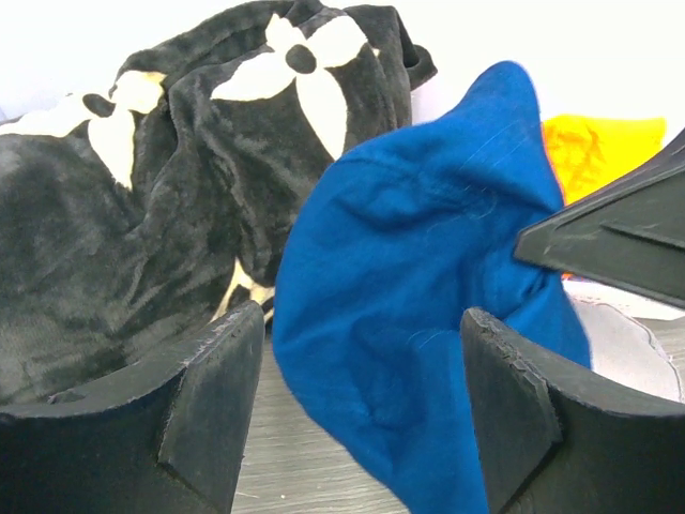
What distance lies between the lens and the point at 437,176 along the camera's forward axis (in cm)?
20.6

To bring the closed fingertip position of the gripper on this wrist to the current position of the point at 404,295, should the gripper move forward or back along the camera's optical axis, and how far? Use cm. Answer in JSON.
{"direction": "forward", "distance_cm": 6.5}

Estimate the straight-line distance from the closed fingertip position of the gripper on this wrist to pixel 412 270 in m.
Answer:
0.072

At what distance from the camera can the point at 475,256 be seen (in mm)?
208

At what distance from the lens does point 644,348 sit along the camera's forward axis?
315mm

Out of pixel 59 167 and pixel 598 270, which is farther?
pixel 59 167

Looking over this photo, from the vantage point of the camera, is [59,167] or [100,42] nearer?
[59,167]

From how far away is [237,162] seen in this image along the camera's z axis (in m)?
0.397

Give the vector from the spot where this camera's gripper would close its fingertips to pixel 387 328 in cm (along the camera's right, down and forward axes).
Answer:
(1.6, 1.4, 6.4)

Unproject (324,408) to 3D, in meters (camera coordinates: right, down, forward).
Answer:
(-0.008, 0.072, 0.221)

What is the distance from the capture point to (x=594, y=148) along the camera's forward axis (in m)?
0.588

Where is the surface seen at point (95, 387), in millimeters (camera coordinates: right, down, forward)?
(-43, 23, 83)

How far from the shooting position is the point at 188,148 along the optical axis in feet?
1.258

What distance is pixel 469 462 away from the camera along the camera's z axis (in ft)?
0.603

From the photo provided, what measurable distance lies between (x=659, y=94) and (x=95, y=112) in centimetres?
72.2

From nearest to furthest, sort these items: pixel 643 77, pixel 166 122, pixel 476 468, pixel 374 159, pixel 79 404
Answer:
pixel 79 404 → pixel 476 468 → pixel 374 159 → pixel 166 122 → pixel 643 77

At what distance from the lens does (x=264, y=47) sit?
0.427m

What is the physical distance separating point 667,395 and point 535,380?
28.5 centimetres

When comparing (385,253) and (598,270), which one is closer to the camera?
(598,270)

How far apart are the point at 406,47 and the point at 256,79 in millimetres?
192

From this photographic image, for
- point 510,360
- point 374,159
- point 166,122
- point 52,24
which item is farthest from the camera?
point 52,24

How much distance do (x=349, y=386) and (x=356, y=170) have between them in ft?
0.332

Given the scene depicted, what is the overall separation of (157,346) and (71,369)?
67 millimetres

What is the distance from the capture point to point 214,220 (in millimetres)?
389

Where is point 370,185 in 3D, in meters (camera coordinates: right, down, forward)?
(0.013, -0.032, 0.211)

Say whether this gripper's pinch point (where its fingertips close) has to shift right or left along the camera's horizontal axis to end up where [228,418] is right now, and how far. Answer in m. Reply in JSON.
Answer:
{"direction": "left", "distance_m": 0.033}

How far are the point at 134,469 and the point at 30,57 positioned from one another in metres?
0.624
